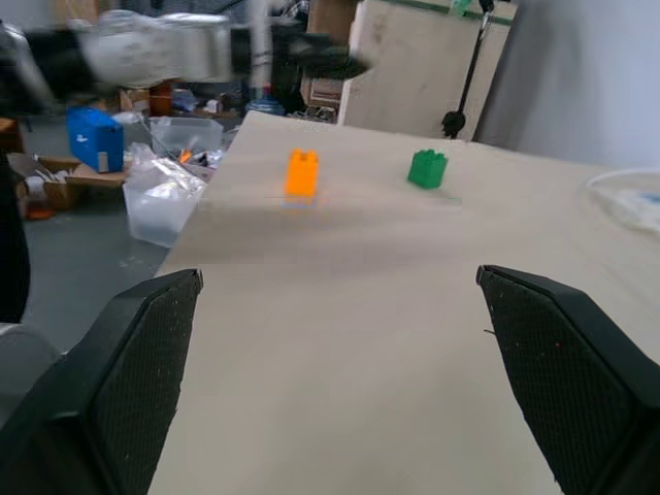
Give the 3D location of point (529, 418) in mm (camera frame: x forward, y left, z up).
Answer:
(80, -41, -34)

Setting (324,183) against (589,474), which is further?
(324,183)

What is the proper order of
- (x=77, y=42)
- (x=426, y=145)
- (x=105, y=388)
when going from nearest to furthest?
(x=105, y=388) < (x=77, y=42) < (x=426, y=145)

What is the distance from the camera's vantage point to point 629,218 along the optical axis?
0.502 m

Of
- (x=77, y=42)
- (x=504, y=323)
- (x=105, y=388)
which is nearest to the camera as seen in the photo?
(x=105, y=388)

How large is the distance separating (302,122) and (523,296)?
25.99 inches

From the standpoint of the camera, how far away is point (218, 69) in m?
0.336

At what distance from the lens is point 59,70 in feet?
1.019

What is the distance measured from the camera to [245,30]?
0.328 metres

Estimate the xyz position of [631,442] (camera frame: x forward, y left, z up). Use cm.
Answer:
(5.7, -4.4, -2.8)

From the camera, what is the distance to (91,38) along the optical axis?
1.025ft

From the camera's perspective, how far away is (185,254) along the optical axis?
0.994 ft

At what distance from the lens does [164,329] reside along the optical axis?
80mm

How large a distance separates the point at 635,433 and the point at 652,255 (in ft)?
1.575

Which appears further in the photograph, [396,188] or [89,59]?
[396,188]

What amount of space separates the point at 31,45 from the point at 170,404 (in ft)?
1.117

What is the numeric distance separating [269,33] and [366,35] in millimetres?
925

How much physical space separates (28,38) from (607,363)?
1.298 ft

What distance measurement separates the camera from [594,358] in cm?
6.3

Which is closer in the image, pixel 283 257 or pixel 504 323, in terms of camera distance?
pixel 504 323

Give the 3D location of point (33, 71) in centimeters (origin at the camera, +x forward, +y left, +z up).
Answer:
(30.4, 21.6, 13.0)

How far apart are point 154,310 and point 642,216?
23.31 inches

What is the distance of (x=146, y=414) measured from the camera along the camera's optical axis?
0.069 metres
